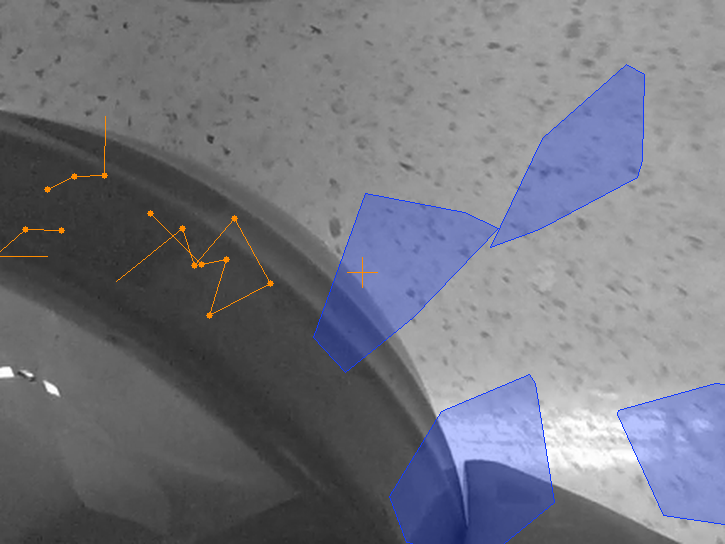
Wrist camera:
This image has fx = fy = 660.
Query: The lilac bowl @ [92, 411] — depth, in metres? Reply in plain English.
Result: I'd say 0.125 metres.
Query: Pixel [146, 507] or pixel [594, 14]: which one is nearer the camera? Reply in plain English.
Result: Pixel [146, 507] sits closer.
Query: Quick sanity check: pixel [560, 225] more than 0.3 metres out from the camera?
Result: no
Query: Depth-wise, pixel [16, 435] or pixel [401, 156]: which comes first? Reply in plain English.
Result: Pixel [16, 435] is the nearer one.
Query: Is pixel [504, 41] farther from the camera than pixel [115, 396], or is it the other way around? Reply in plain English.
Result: I think pixel [504, 41].
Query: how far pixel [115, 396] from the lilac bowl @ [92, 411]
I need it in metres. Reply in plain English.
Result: Straight line: 0.006 metres.
